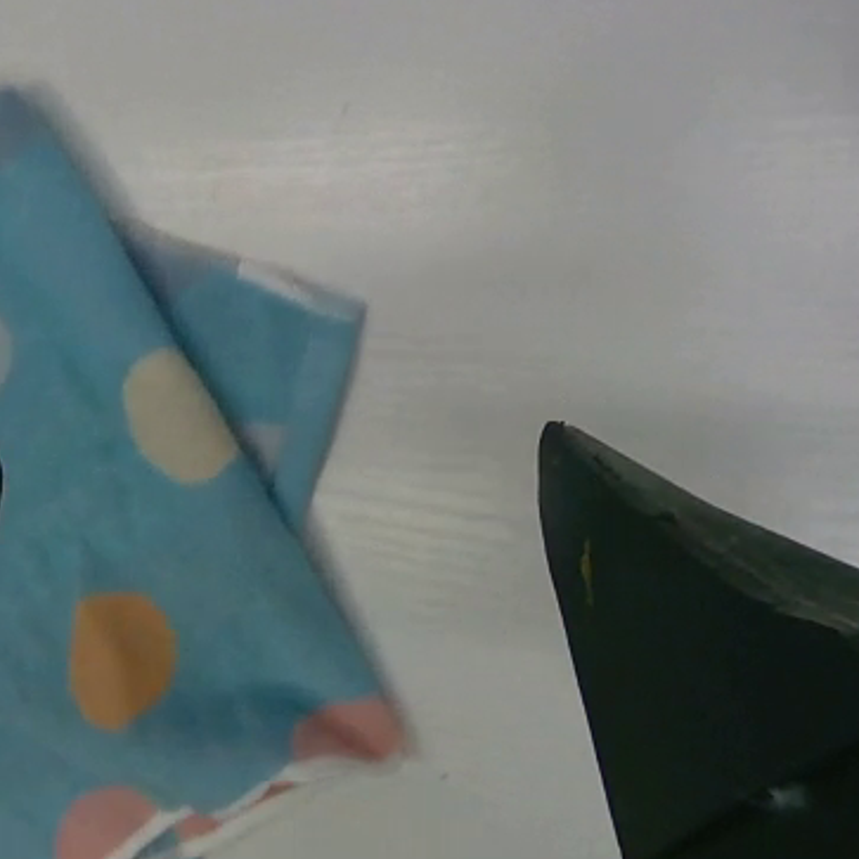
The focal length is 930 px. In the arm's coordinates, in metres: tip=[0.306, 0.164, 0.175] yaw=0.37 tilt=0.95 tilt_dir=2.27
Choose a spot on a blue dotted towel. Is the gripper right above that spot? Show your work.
Blue dotted towel: pixel (164, 670)
Where the gripper would land: (477, 399)
Gap right in the picture ≈ -0.110 m
Gap up in the picture ≈ -0.096 m
Picture right, in the arm's axes = (cos(yaw), sin(yaw)) = (cos(0.37), sin(0.37)) = (0.932, 0.362)
Picture up, in the arm's axes = (-sin(yaw), cos(yaw)) = (-0.362, 0.932)
Move = gap right × picture right + gap up × picture up = -0.110 × (0.932, 0.362) + (-0.096) × (-0.362, 0.932) = (-0.068, -0.129) m
New position = tip + move = (0.306, 0.164) + (-0.068, -0.129) = (0.238, 0.035) m
Length of the move = √((-0.068)² + (-0.129)²) = 0.146 m
Lined up (within 0.02 m)? 0.146 ≥ 0.02, so no
